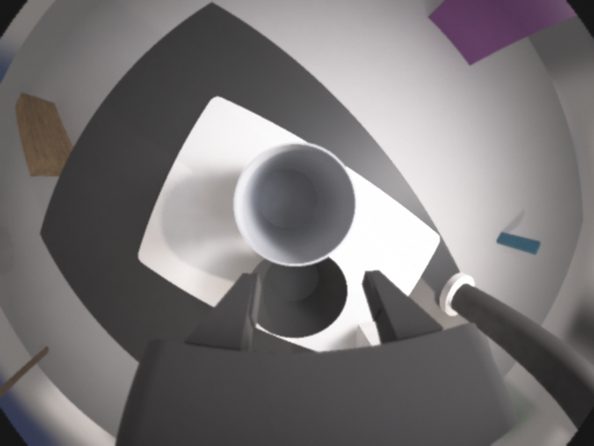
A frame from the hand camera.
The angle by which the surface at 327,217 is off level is 87°.
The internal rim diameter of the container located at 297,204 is 0.091 m.
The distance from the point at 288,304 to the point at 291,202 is 0.148 m.
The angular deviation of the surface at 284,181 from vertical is 90°.
